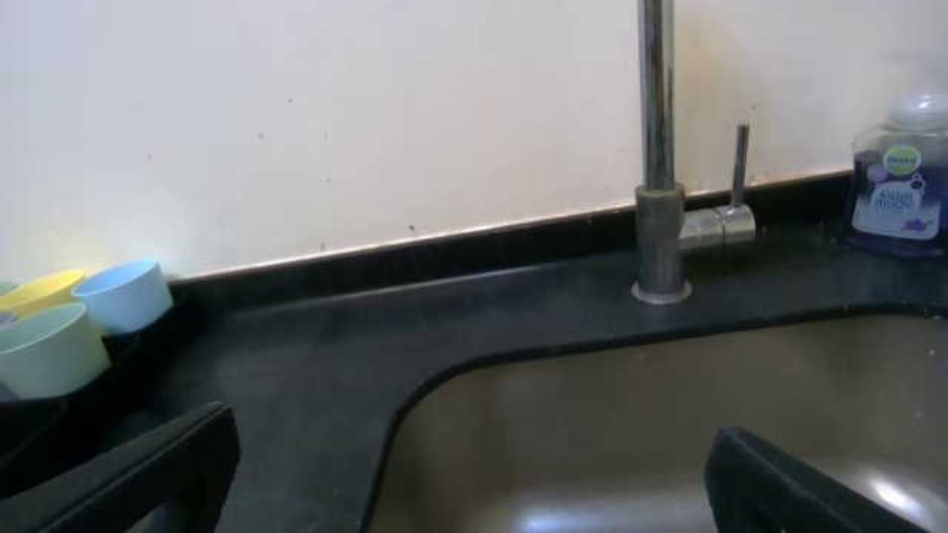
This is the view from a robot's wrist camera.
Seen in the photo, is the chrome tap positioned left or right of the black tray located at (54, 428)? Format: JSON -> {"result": "right"}
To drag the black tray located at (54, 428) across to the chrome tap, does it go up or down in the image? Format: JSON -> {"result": "up"}
